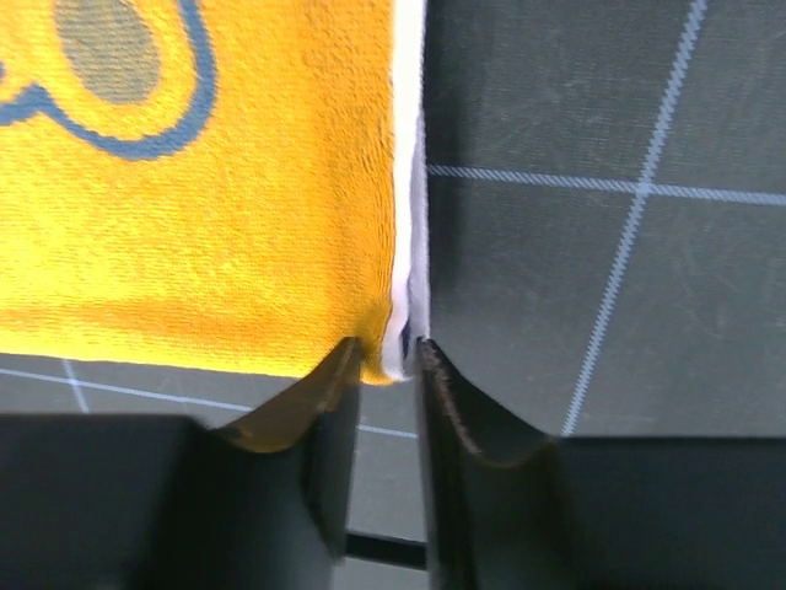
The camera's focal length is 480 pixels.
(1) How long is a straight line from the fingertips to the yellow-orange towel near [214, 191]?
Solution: 0.071 m.
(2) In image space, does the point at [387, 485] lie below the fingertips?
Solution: Yes.
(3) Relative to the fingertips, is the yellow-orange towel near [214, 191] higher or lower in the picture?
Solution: Higher.
